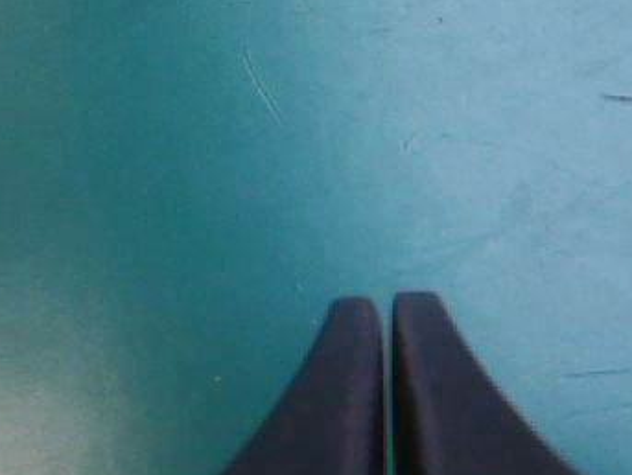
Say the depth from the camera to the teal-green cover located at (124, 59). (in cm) 21.4 centimetres
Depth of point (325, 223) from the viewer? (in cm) 20.7 centimetres
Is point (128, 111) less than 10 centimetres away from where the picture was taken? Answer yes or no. No
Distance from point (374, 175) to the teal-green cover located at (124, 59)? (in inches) 2.6 inches
